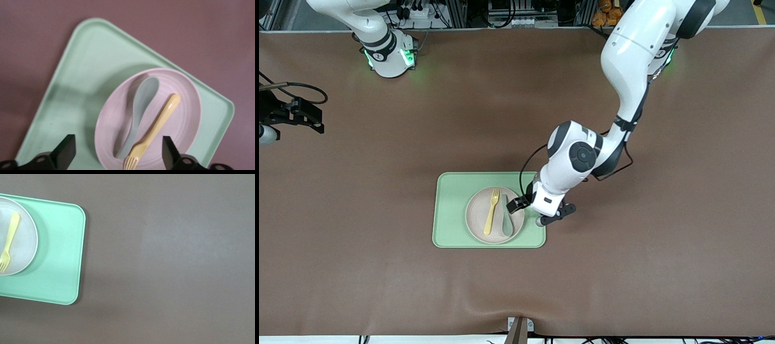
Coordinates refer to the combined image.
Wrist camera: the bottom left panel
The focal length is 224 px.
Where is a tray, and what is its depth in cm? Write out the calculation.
Pixel: (60, 250)
Edge pixels: (9, 297), (23, 197)
Apparent span = √((23 - 9)² + (297 - 197)²) = 101 px
True span ≈ 27.0 cm
Distance from the camera = focal length · true span / apparent span = 224 · 27.0 / 101 = 59.9 cm
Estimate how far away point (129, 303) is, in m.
0.616
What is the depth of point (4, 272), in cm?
59.3
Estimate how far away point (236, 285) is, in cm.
60.4
